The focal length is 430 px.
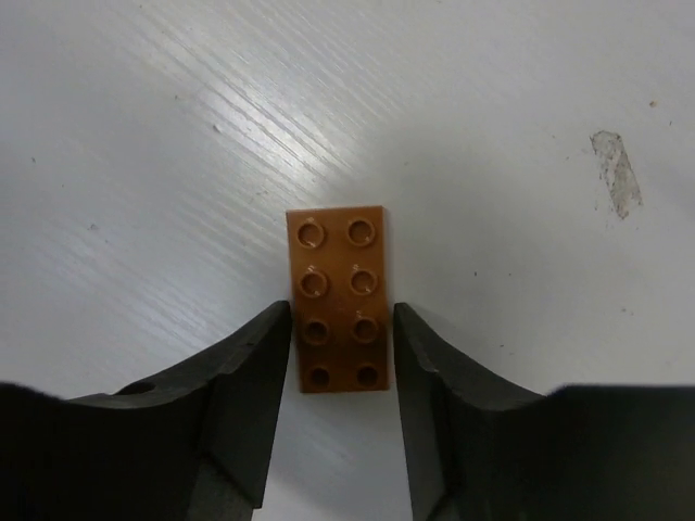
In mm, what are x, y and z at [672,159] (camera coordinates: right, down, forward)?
(106, -33, 141)

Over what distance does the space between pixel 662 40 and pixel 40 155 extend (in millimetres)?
208

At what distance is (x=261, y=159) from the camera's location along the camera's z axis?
142mm

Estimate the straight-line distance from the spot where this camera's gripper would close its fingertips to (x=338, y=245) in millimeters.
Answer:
26

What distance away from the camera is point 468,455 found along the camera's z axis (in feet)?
0.174

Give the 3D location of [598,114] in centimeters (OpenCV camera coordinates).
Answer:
(8.0, -4.7, 13.9)

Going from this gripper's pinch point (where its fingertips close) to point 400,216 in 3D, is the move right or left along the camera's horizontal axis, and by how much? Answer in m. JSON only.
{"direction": "right", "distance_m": 0.020}

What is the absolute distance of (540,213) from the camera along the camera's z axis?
144mm

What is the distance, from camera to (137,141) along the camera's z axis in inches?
5.57

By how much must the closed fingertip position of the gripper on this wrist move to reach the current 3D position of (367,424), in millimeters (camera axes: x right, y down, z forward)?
(10, 42, 7)

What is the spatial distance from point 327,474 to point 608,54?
17.6cm

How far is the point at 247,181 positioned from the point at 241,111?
2.3cm

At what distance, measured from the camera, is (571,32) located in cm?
13.6

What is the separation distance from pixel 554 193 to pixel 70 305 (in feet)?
0.569

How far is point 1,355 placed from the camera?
153mm

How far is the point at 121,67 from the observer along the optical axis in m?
0.138

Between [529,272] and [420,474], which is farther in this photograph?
[529,272]

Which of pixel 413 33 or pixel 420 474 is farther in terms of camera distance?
pixel 413 33

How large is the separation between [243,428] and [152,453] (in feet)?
0.108

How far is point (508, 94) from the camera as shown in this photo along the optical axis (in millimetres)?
139

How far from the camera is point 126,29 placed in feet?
0.447

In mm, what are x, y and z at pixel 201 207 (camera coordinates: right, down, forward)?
(-53, -17, 145)

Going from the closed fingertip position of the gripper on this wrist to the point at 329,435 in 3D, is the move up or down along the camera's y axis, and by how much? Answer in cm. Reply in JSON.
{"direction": "down", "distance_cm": 4.7}

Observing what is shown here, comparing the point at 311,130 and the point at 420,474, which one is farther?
the point at 311,130

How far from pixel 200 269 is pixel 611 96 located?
150mm
